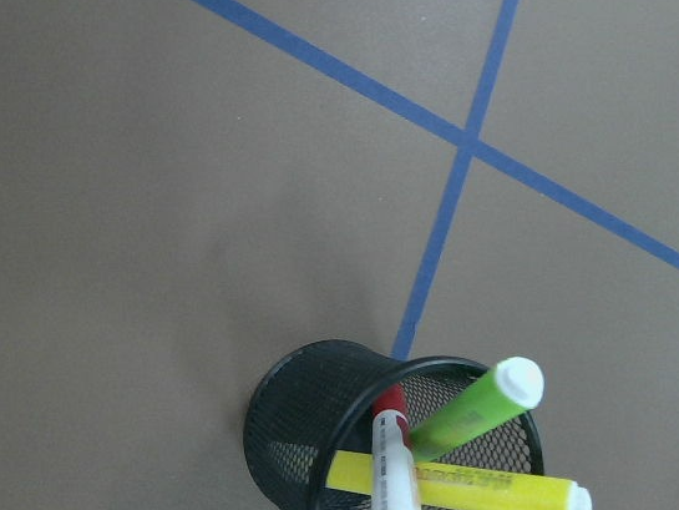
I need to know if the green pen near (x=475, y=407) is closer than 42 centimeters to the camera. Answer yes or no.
Yes
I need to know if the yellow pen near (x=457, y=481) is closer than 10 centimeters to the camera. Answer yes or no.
No
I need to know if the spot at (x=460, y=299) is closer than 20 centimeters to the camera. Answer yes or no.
No
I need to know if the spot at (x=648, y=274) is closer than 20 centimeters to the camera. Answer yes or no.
No
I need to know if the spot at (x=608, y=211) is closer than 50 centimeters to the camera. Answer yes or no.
Yes
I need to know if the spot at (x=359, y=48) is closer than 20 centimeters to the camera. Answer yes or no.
No
